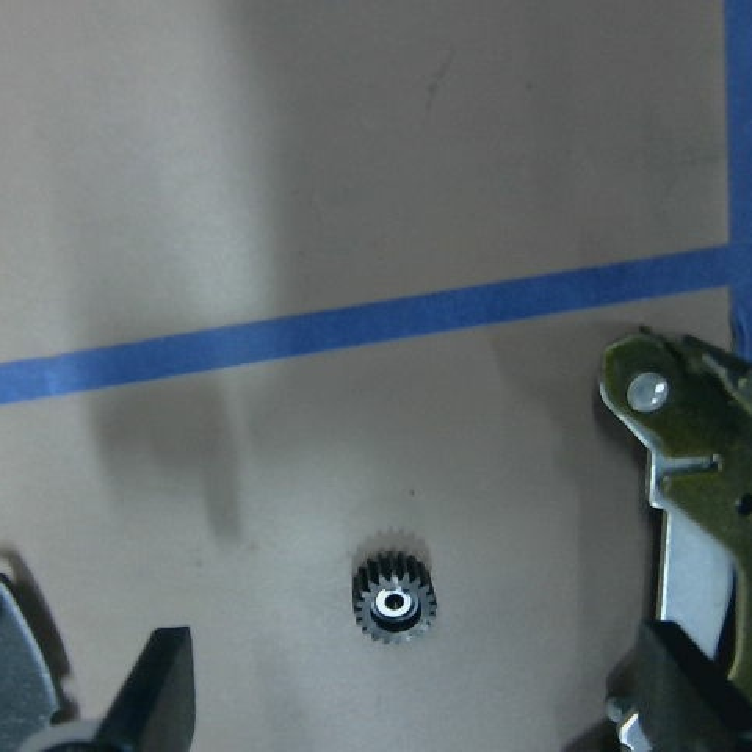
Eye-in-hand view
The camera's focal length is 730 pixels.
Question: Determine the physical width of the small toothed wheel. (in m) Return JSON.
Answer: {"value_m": 0.021}

